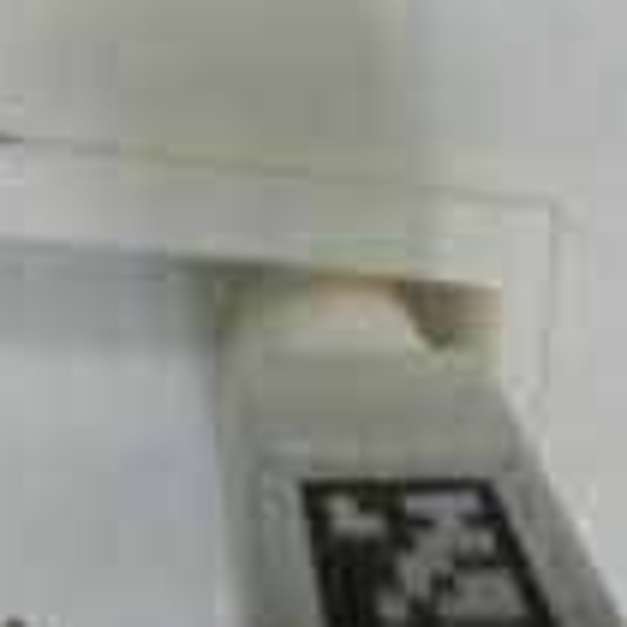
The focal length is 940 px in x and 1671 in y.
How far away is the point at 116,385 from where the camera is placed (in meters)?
0.15

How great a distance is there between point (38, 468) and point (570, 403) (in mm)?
81

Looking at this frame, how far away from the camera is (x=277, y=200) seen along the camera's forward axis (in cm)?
12.2

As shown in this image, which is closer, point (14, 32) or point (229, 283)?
point (14, 32)

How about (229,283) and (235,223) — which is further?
(229,283)

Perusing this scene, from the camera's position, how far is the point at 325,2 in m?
0.12

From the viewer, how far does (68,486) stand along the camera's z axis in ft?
0.49

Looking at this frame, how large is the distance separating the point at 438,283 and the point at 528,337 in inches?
0.50

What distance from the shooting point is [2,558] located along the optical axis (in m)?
0.15

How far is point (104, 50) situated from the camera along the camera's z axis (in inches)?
4.58

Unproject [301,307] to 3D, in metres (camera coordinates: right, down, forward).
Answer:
(-0.002, 0.000, 0.131)

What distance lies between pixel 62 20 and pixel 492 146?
56mm

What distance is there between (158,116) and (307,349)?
27mm

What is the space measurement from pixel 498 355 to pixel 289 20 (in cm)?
3.8

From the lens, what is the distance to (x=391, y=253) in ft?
0.41

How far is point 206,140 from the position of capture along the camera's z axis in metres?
0.12

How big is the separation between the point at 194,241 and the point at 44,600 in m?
0.05

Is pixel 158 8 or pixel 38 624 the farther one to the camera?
pixel 38 624

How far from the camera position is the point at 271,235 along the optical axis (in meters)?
0.12

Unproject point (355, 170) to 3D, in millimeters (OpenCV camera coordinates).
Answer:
(5, -11, 123)

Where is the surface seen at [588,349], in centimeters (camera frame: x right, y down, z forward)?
(3.8, 0.3, 13.0)
